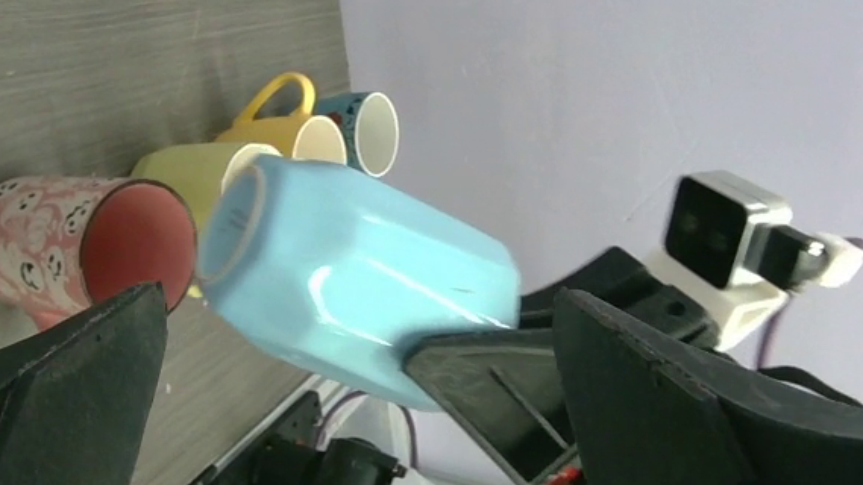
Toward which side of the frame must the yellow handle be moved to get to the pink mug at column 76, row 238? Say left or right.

left

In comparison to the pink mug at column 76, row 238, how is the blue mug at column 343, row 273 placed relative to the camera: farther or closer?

closer

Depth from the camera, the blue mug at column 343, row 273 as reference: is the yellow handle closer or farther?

farther

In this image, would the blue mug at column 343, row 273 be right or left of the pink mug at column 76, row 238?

right

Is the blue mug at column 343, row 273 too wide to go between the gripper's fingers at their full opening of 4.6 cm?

Yes

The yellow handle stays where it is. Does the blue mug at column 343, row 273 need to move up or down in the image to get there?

up

